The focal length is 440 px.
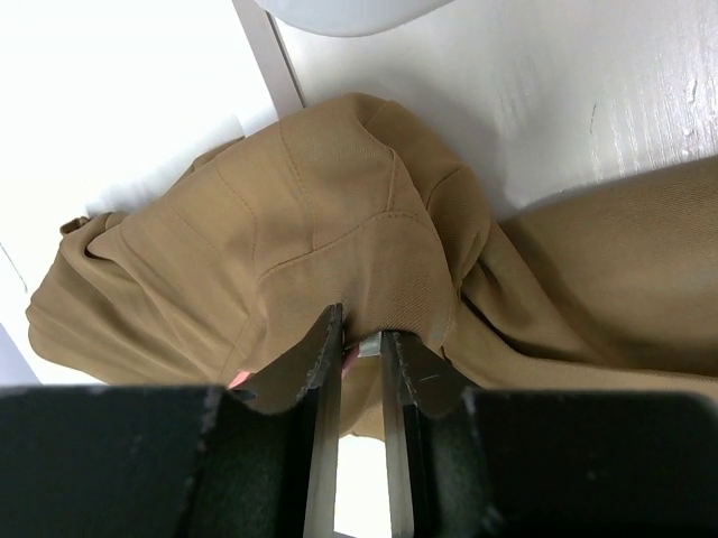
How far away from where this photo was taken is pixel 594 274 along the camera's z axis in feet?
0.565

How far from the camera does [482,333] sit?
195 mm

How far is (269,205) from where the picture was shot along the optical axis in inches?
8.42

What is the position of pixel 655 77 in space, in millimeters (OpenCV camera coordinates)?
(99, -66, 147)

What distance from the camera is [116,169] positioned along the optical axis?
344mm

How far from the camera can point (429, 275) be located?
0.531 ft

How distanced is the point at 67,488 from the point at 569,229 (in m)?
0.180

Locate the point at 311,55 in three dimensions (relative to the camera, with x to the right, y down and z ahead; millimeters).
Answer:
(-26, -104, 210)

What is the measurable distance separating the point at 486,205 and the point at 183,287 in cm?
17.6

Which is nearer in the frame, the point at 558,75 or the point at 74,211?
the point at 558,75

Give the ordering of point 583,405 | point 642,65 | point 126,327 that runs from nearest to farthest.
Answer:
point 583,405, point 642,65, point 126,327

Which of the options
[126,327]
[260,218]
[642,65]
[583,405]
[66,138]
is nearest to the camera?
[583,405]

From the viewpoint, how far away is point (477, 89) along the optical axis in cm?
17.8

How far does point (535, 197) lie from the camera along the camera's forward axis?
18.5cm

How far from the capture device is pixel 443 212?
19.0cm

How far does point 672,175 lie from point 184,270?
0.779 ft

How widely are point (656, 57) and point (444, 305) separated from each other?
0.359 feet

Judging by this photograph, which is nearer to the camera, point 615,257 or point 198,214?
point 615,257

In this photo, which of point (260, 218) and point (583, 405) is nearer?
point (583, 405)

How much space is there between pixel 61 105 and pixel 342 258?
31.5 cm

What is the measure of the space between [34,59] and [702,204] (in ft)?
1.447

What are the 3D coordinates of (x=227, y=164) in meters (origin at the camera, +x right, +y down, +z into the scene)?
(-0.069, -0.054, 0.219)

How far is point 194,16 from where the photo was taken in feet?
0.775
